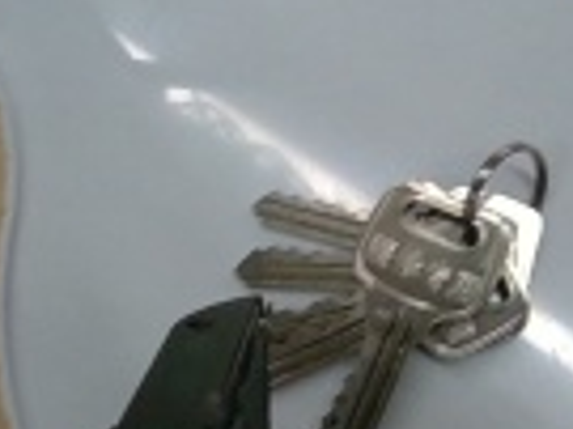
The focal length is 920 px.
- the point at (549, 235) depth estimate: 16.9 cm
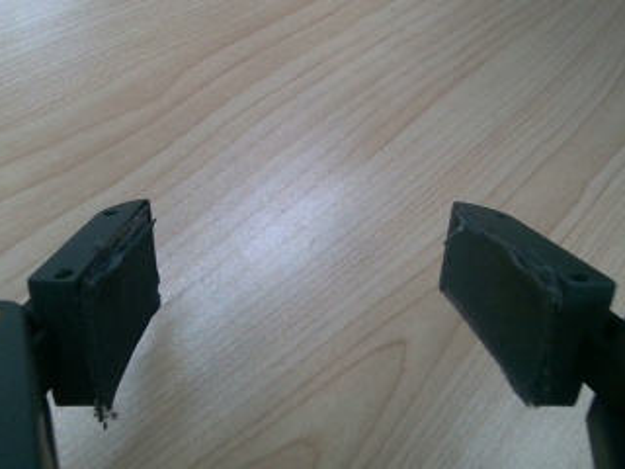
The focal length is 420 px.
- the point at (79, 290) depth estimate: 6.7 cm
